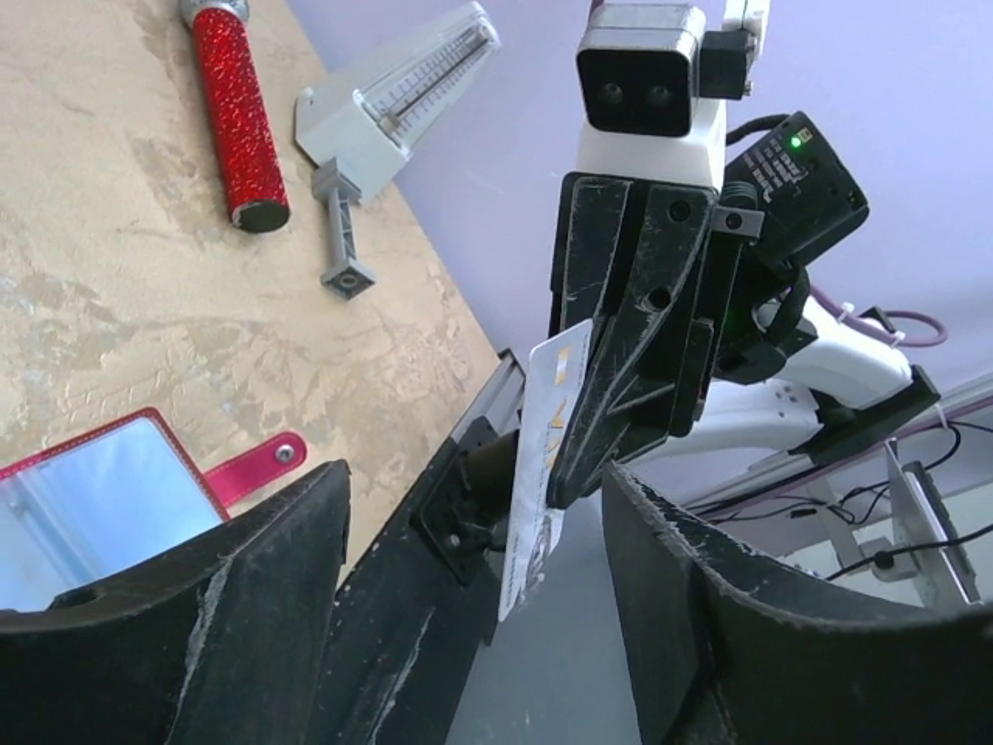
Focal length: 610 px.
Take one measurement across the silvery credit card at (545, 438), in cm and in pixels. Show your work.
Actual size ~ 8.7 cm
Edge pixels: (520, 602), (562, 332)
Size in the image = sqrt((562 - 520)**2 + (602 - 332)**2) = 273 px
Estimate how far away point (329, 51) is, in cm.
71.3
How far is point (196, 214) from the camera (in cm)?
39.1
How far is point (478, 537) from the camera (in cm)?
49.3
